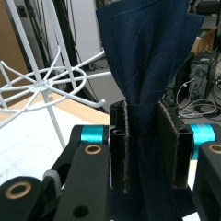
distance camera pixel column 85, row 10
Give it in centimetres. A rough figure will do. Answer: 238 centimetres
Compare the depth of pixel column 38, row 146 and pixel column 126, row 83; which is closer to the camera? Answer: pixel column 126, row 83
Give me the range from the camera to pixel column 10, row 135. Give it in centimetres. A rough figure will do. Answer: 50 centimetres
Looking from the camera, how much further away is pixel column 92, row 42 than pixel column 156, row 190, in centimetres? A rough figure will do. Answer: 252 centimetres
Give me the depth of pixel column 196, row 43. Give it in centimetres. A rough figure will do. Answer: 216 centimetres
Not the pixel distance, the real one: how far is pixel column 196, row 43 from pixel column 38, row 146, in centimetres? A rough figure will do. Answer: 220 centimetres
